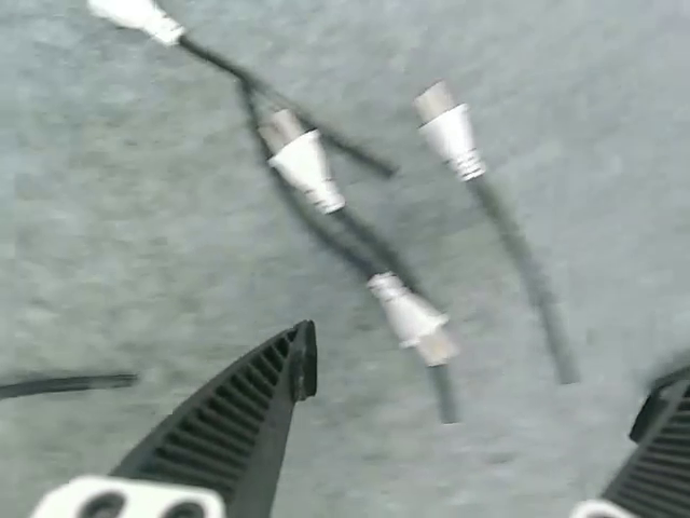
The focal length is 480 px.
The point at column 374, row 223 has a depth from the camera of 25.2 centimetres.
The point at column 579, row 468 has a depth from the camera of 25.9 centimetres.
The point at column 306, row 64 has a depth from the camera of 25.7 centimetres.
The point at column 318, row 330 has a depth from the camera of 23.4 centimetres.
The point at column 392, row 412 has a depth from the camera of 23.7 centimetres.
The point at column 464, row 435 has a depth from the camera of 24.5 centimetres.
